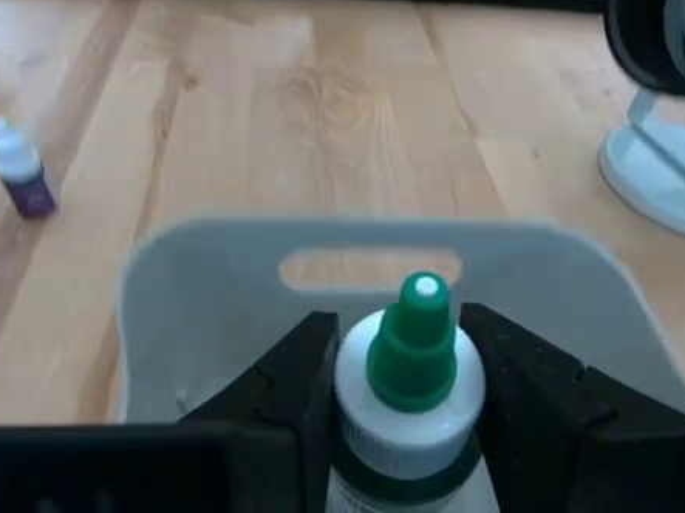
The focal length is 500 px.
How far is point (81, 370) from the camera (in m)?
0.191
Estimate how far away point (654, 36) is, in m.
0.241
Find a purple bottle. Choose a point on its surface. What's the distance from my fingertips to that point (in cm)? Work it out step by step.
Where the fingertips would meet: at (401, 323), depth ~ 10.9 cm
Purple bottle: at (17, 164), depth ~ 21.8 cm
Ahead = object depth - fingertip depth = 21.8 - 10.9 = 10.9 cm
Right of the fingertips ~ -15.7 cm
Down from the fingertips ~ -5.0 cm
Total distance = sqrt(ahead**2 + right**2 + down**2) = sqrt(10.9**2 + (-15.7)**2 + (-5.0)**2) = 19.8 cm
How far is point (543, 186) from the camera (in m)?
0.296
